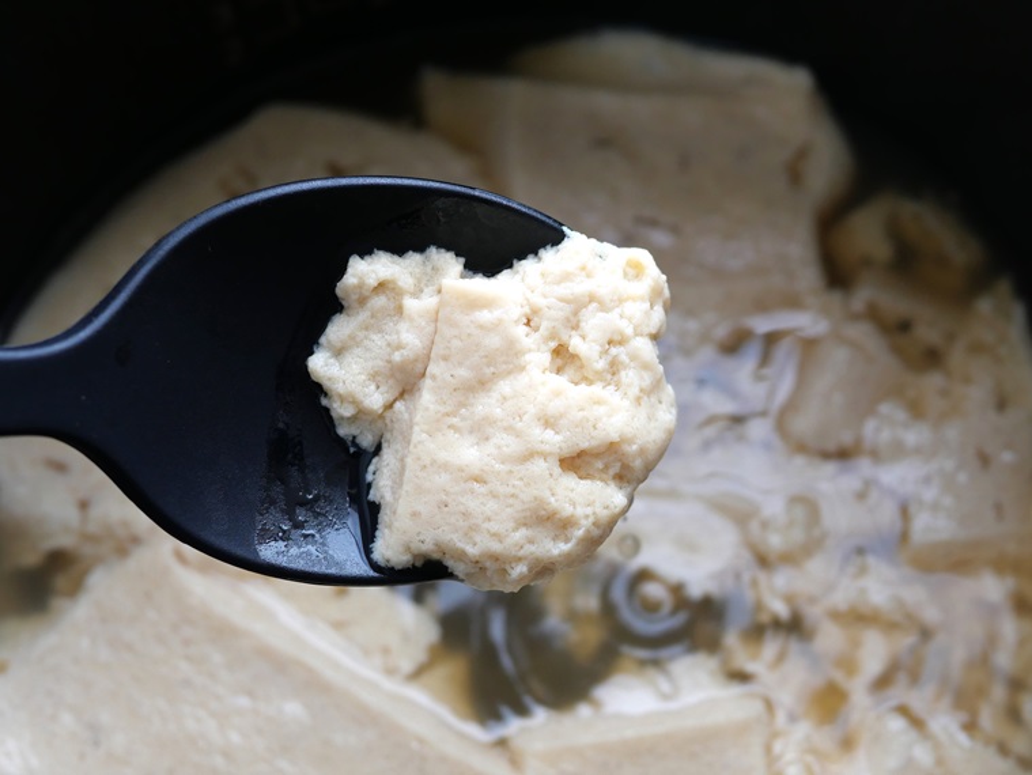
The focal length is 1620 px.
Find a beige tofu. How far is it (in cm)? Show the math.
Location: (662, 171)
Edges: (426, 110), (826, 208)
Span in the image = √((826 - 426)² + (208 - 110)²) = 412 px
Physical span ≈ 9.5 cm
Depth = focal length × physical span / span in the image = 1620 × 9.5 / 412 = 37.4 cm
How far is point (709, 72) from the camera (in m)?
0.39
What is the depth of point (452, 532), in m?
0.27
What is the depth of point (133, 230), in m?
0.36
